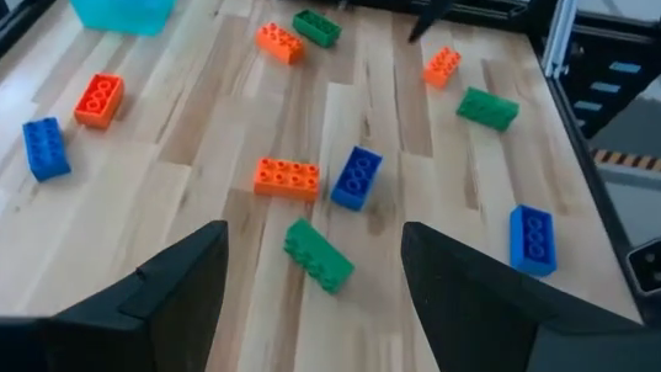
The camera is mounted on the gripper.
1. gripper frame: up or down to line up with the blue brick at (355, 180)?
down
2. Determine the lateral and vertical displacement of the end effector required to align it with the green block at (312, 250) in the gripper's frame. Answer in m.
right 0.012, down 0.125
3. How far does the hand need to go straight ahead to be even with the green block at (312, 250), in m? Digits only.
0.203
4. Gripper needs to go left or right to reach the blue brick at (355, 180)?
right
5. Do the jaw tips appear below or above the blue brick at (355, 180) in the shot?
Below
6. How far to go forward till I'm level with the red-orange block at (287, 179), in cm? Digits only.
27.4
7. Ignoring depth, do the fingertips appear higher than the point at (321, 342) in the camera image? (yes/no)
Yes
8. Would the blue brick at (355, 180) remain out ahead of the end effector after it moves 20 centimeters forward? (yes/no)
Yes
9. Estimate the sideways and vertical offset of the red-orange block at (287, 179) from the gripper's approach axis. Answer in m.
left 0.009, down 0.086
